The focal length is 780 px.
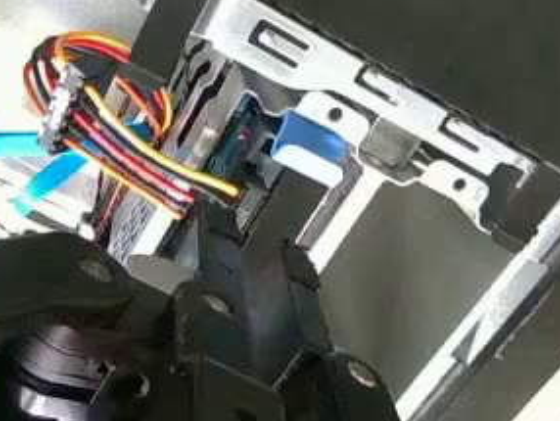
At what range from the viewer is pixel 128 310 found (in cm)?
10.8

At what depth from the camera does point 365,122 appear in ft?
0.516

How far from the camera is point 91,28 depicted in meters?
0.297

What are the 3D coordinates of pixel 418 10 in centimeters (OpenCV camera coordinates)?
(2.2, -3.2, 13.6)

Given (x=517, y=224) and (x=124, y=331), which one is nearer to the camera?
(x=124, y=331)

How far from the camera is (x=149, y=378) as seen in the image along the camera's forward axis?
106mm

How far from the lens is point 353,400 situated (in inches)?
4.61

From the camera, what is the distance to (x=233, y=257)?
142 millimetres

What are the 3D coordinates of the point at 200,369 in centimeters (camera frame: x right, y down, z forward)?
(-1.0, 2.0, 9.5)

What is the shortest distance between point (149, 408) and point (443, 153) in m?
0.085

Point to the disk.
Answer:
(198, 87)

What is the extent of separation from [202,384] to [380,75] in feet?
0.238

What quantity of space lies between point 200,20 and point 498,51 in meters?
0.051

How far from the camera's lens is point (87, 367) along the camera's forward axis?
10.2cm

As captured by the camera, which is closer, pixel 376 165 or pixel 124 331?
pixel 124 331

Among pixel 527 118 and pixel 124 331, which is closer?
pixel 124 331

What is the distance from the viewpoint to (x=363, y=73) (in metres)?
0.143
